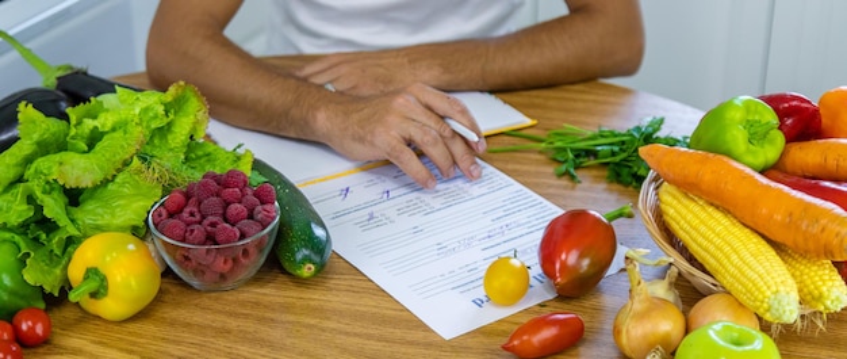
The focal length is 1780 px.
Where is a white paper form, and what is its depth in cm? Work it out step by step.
Pixel: (439, 239)
Endpoints: (303, 190), (614, 271)
Apparent size = √((614 - 303)² + (271 - 190)²) = 321 px
Real size ≈ 29.7 cm
Depth = focal length × real size / apparent size = 1780 × 29.7 / 321 = 164.7 cm
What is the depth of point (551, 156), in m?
1.805
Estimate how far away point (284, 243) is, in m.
1.547
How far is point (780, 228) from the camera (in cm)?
142.4
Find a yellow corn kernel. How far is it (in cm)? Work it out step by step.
Pixel: (732, 255)
Endpoints: (659, 187), (797, 316)
Apparent size = √((797 - 659)² + (316 - 187)²) = 189 px
Real size ≈ 15.2 cm
Depth = focal length × real size / apparent size = 1780 × 15.2 / 189 = 143.2 cm
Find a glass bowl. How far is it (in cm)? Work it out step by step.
Pixel: (215, 256)
Endpoints: (161, 256), (267, 256)
Apparent size = 267 - 161 = 106 px
Real size ≈ 8.9 cm
Depth = focal length × real size / apparent size = 1780 × 8.9 / 106 = 149.5 cm
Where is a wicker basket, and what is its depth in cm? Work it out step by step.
Pixel: (671, 240)
Endpoints: (642, 186), (708, 294)
Apparent size = √((708 - 642)² + (294 - 186)²) = 127 px
Real size ≈ 10.8 cm
Depth = focal length × real size / apparent size = 1780 × 10.8 / 127 = 151.4 cm
